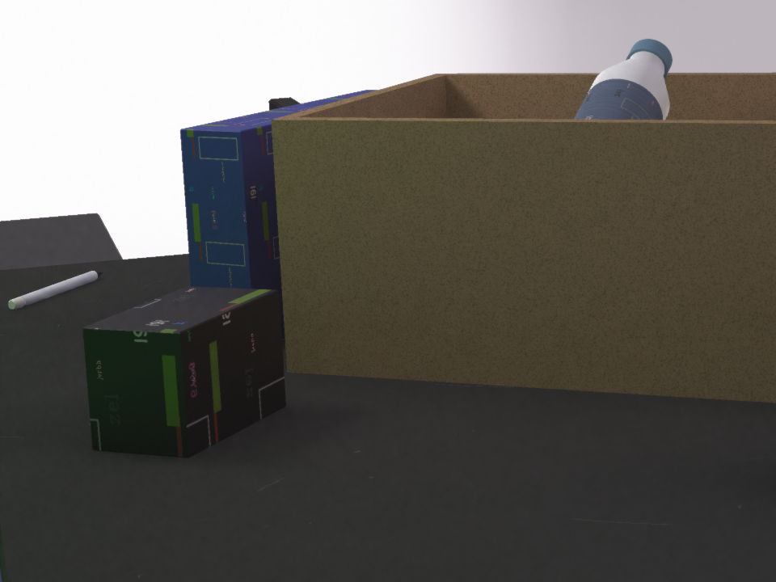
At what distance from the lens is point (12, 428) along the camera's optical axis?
140.5 centimetres

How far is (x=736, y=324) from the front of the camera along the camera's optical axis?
1.369 metres

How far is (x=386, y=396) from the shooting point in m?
1.435

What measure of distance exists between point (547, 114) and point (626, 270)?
0.295 metres

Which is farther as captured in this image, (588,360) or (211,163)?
(211,163)

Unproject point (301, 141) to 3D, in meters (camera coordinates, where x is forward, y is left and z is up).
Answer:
(1.474, 0.057, 0.098)

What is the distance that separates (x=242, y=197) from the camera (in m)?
1.562

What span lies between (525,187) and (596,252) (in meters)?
0.061

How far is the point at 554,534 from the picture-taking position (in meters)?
1.138

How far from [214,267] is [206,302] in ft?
0.689

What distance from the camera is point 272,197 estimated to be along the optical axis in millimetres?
1586

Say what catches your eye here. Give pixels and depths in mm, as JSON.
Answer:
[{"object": "box", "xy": [184, 370], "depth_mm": 1307}]

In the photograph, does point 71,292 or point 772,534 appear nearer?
point 772,534

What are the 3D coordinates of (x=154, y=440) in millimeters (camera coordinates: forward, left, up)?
(1323, 136, -88)

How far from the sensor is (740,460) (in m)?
1.251

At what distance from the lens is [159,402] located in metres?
1.316

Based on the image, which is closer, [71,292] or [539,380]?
[539,380]

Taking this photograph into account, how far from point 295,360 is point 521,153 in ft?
0.724
